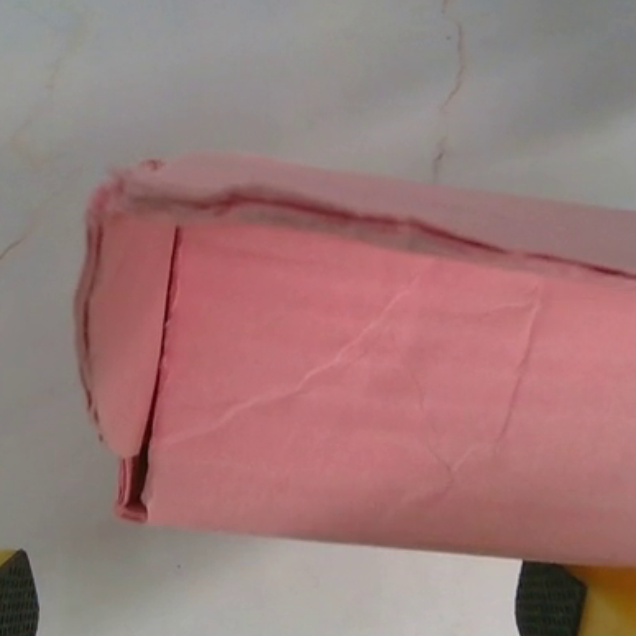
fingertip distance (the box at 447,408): 1.7 inches
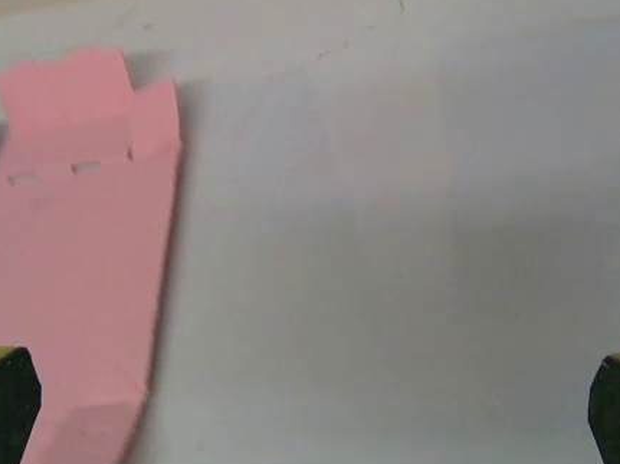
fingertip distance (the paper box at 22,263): 10.6 inches
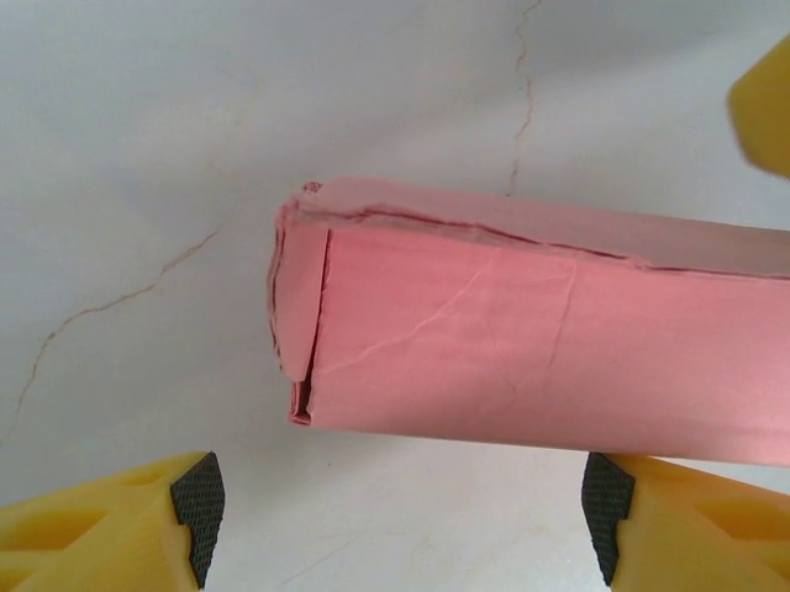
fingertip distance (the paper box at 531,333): 1.6 inches
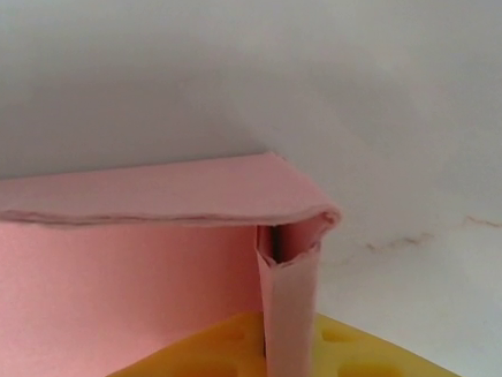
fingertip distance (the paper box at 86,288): 1.6 inches
